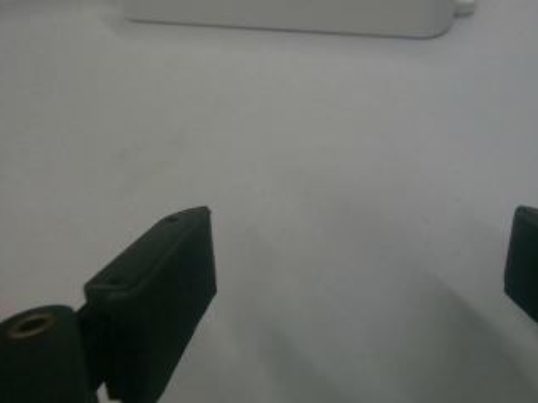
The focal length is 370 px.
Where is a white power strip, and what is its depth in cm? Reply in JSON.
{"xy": [409, 19], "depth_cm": 18.7}
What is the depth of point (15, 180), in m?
0.16
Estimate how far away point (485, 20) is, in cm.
20.2
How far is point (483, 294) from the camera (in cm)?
11.5
